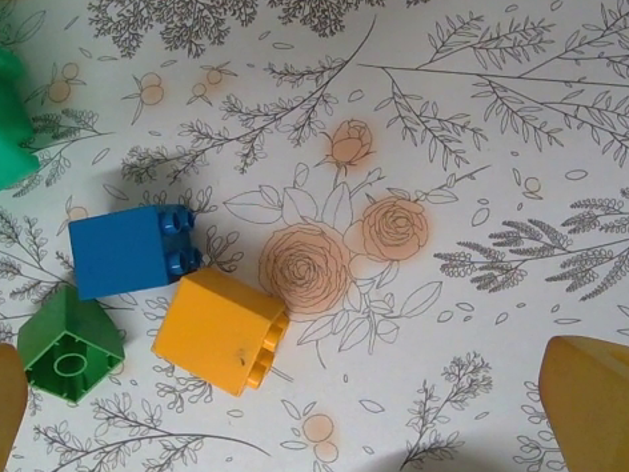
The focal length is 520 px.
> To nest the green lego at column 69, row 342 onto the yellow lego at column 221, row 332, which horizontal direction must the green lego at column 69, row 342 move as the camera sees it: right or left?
right
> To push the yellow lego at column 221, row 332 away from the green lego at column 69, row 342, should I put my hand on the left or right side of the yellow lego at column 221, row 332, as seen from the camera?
left
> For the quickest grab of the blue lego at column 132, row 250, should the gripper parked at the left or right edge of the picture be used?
left
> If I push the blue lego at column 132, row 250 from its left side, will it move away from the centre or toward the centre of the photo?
toward the centre
